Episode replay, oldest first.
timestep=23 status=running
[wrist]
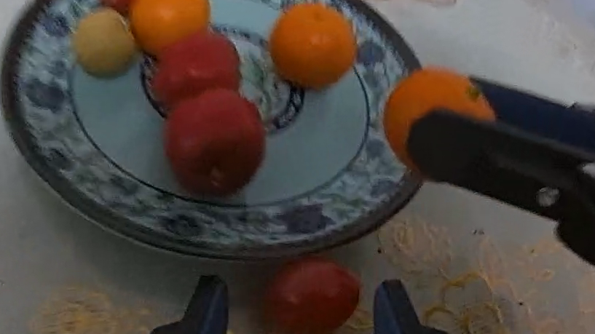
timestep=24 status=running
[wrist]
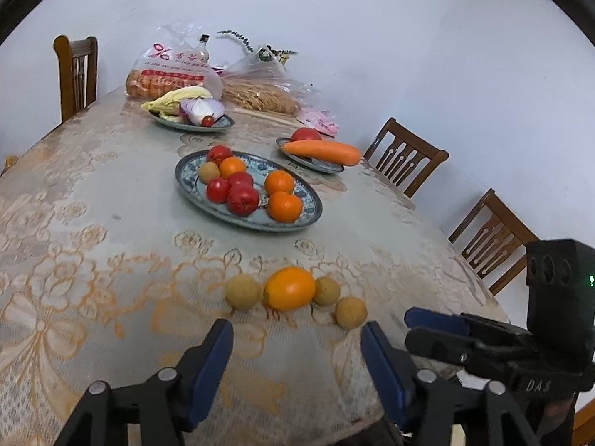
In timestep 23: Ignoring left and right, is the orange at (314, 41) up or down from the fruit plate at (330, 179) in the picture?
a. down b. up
b. up

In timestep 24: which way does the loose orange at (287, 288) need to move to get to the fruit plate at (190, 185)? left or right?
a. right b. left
b. left

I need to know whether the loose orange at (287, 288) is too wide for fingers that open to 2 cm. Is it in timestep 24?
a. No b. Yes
b. Yes

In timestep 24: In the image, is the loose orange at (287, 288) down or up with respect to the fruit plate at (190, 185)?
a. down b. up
a. down

